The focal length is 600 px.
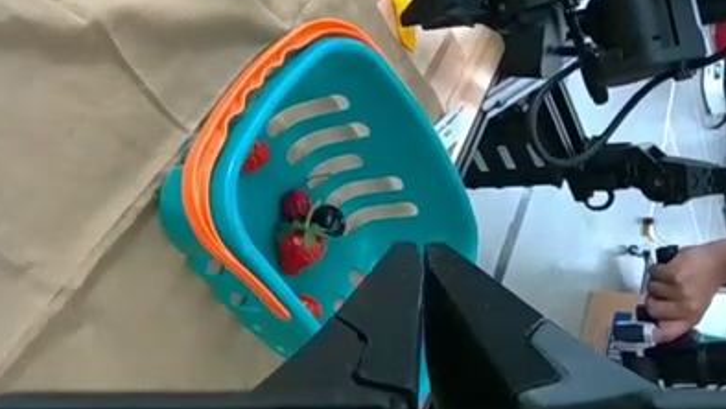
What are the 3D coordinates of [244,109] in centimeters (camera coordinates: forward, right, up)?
(29.6, -5.9, 4.8)

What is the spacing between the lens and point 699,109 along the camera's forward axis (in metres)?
4.926

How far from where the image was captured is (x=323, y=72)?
1.178 feet

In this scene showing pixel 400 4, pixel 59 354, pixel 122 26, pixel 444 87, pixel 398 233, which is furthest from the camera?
pixel 444 87

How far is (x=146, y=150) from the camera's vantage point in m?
0.343

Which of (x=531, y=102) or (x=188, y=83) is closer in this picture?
(x=188, y=83)

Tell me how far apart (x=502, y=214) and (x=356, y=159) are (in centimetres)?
226.5

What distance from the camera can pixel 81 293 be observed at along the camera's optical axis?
313 mm

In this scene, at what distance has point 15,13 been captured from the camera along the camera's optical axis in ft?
0.943

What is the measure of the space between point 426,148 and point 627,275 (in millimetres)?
3984

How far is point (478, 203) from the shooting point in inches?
96.39

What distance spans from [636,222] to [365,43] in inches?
168.52

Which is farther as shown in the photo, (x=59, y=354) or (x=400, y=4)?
(x=400, y=4)

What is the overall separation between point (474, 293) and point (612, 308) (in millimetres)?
3497

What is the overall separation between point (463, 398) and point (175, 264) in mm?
305

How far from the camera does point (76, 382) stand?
311 mm

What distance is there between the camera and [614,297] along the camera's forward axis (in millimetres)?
3321

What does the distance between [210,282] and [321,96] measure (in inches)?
5.39

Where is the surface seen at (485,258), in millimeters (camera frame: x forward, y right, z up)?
(2471, 506, -221)

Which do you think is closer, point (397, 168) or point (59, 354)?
point (59, 354)

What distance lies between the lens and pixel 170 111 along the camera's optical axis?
35.5cm

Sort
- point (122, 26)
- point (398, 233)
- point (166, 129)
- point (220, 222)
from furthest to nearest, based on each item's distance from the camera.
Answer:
point (398, 233) > point (166, 129) > point (122, 26) > point (220, 222)

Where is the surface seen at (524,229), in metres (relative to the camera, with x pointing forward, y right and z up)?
(2.788, 0.755, -0.113)
